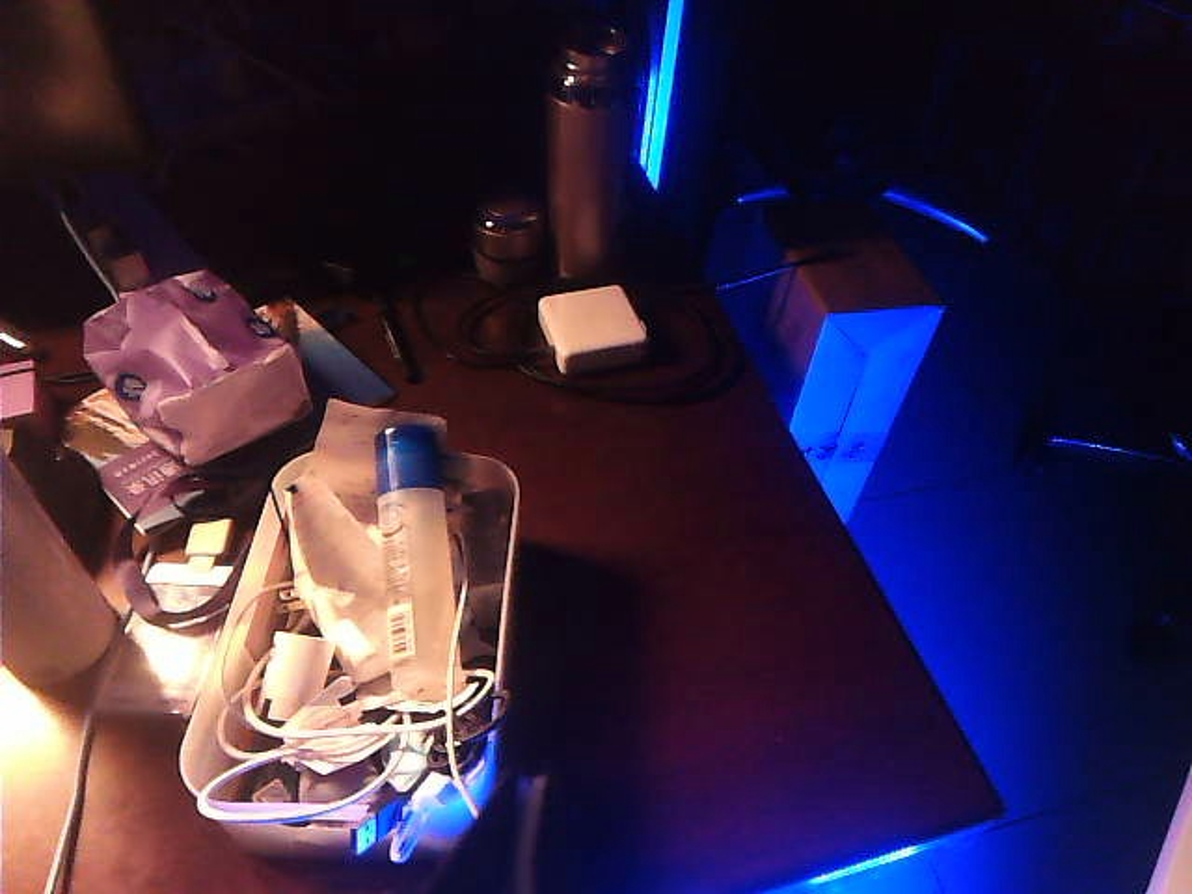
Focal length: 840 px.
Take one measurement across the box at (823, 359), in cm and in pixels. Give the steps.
Real size ≈ 14.3 cm
Edge pixels: (771, 335), (903, 396)
Size in pixels = √((903 − 771)² + (396 − 335)²) = 145 px
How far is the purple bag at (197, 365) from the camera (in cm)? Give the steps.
Real size ≈ 13.8 cm
Edge pixels: (136, 291), (257, 437)
Size in pixels = √((257 − 136)² + (437 − 291)²) = 190 px
Depth = focal length × real size ÷ size in pixels = 840 × 13.8 ÷ 190 = 61.0 cm
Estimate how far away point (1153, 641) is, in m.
1.44
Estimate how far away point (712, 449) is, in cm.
67.2
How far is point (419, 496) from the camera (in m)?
0.49
